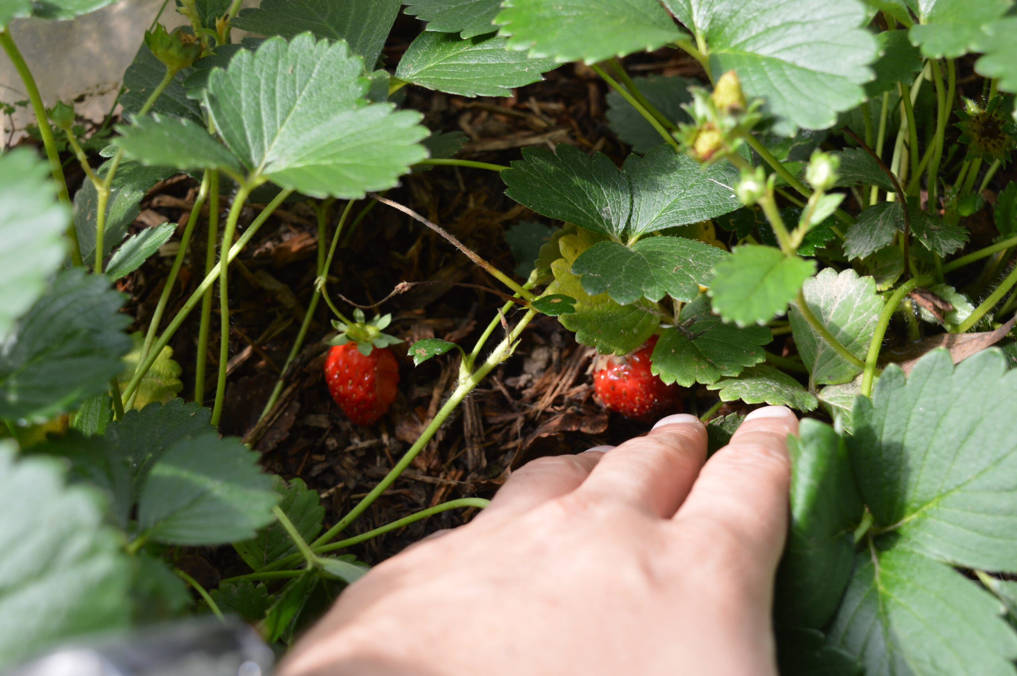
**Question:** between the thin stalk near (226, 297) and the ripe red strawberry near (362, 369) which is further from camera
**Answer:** the ripe red strawberry

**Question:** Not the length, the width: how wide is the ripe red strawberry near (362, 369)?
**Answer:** approximately 0.022 m

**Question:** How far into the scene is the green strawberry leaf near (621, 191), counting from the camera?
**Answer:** approximately 0.251 m

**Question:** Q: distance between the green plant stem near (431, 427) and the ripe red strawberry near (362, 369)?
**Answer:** approximately 0.039 m

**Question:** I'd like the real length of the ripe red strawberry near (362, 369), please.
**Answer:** approximately 0.034 m

